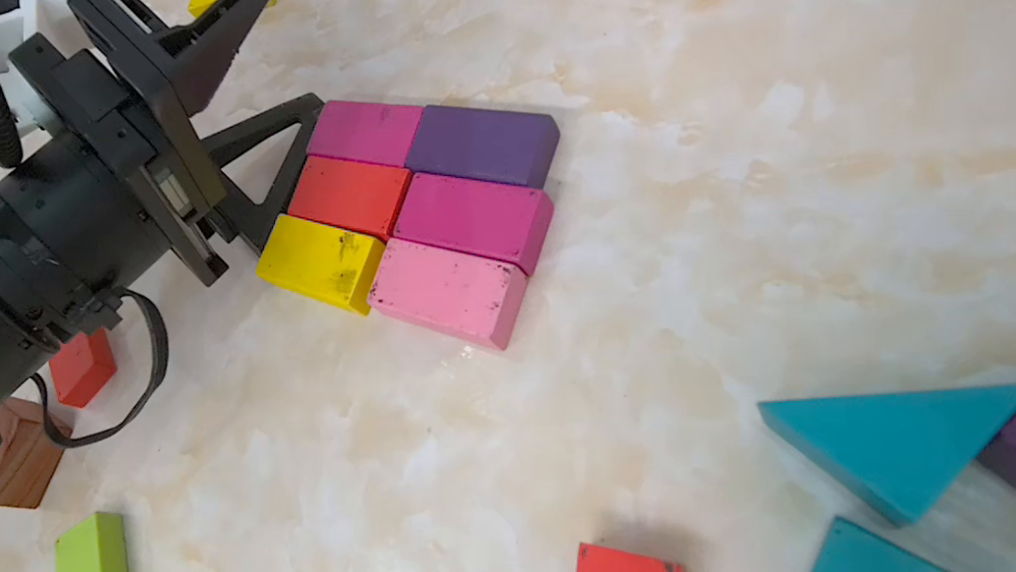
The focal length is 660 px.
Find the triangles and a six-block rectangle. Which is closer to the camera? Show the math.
Triangles: at (896, 444), depth: about 16.1 cm
Six-block rectangle: at (415, 210), depth: about 27.7 cm
Comparison: 16.1 < 27.7
Closer: triangles
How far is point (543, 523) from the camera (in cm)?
22.5
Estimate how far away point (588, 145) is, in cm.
26.5
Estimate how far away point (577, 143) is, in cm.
26.8
